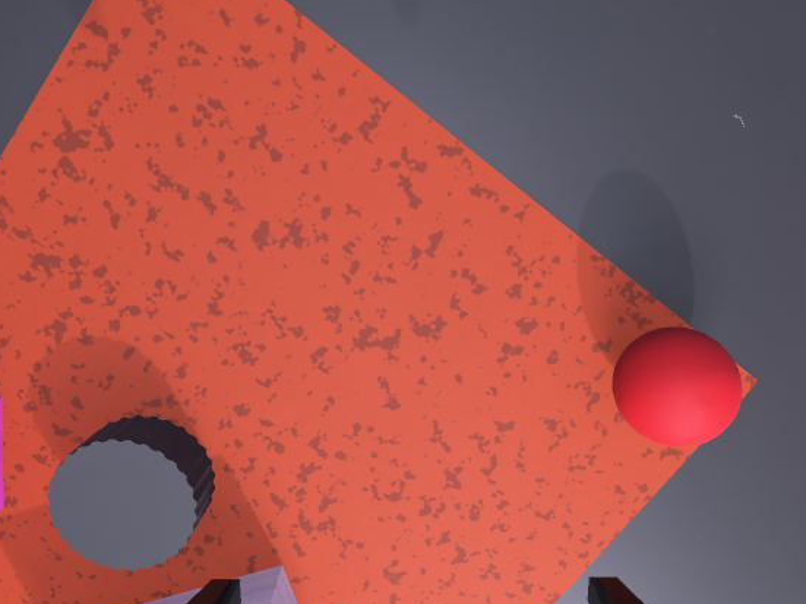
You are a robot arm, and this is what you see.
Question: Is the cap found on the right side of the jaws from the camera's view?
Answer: No

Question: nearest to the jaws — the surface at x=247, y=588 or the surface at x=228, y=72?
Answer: surface at x=247, y=588

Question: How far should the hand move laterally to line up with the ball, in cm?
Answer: 7.9 right

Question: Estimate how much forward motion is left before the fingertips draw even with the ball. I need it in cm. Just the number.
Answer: 4.8

